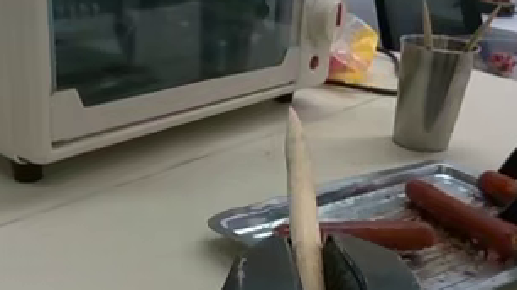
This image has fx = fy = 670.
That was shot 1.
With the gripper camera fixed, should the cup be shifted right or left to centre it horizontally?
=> left
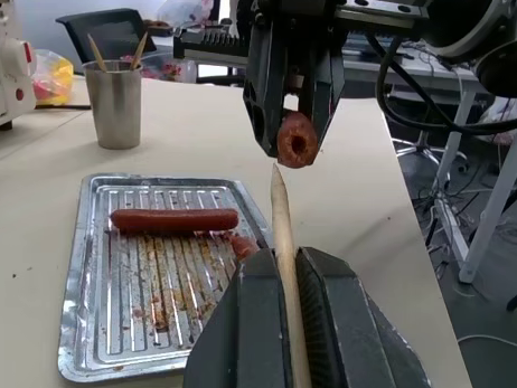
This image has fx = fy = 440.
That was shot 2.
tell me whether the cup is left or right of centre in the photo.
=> left
